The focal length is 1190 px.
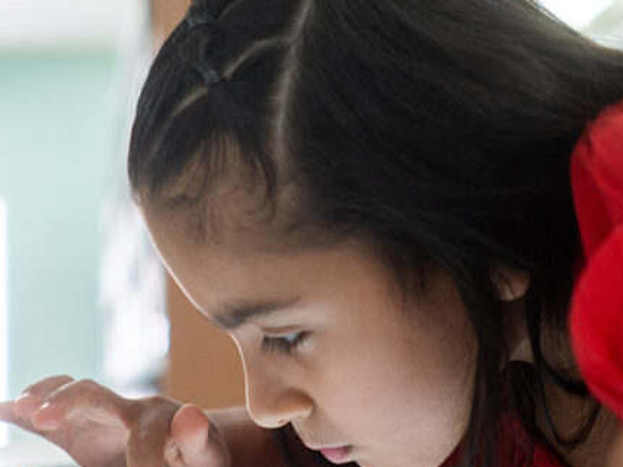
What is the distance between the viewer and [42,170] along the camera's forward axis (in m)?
6.92

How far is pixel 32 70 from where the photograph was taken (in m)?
6.88

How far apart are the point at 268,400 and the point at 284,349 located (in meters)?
0.03

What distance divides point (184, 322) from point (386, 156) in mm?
730

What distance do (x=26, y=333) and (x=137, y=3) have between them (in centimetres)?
334

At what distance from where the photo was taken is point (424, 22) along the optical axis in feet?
1.93

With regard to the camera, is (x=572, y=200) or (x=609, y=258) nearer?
(x=609, y=258)

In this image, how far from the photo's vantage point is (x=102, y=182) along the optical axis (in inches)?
273

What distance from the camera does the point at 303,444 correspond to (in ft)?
2.55

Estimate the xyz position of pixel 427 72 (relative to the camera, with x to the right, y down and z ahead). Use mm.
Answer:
(56, -78, 574)

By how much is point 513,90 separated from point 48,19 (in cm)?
602

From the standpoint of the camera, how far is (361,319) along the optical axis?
1.98 feet

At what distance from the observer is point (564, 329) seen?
2.06 ft

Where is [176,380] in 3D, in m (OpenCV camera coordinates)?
(-0.14, 0.16, 1.27)

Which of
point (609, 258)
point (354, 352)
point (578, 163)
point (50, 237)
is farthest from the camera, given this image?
point (50, 237)

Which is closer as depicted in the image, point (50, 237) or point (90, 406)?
point (90, 406)

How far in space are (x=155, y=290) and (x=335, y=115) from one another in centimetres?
269

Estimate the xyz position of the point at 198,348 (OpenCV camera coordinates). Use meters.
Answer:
(-0.12, 0.12, 1.26)

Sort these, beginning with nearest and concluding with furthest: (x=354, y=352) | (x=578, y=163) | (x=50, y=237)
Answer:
1. (x=578, y=163)
2. (x=354, y=352)
3. (x=50, y=237)

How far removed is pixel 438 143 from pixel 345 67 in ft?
0.20

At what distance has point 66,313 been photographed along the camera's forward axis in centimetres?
685

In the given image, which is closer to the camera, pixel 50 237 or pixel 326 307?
pixel 326 307

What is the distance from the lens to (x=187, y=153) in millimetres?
659
